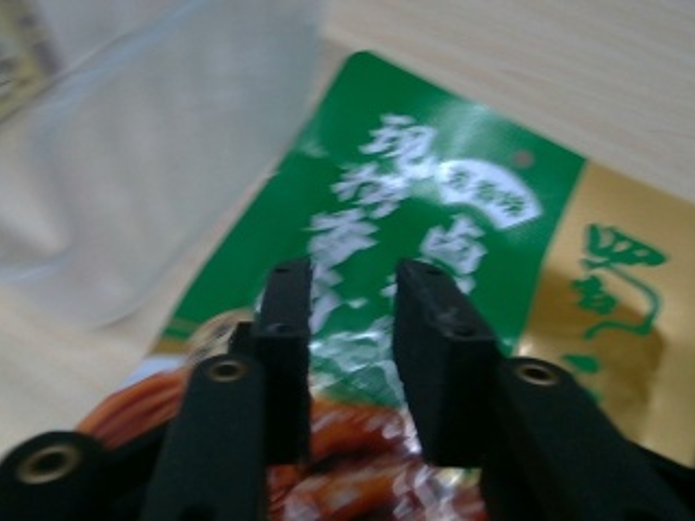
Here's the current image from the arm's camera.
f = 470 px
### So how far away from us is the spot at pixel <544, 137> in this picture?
21 cm.

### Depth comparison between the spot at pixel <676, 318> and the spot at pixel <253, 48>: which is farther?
The spot at pixel <253, 48>.

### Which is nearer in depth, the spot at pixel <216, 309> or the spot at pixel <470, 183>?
The spot at pixel <216, 309>.

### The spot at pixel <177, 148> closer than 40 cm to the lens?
Yes.

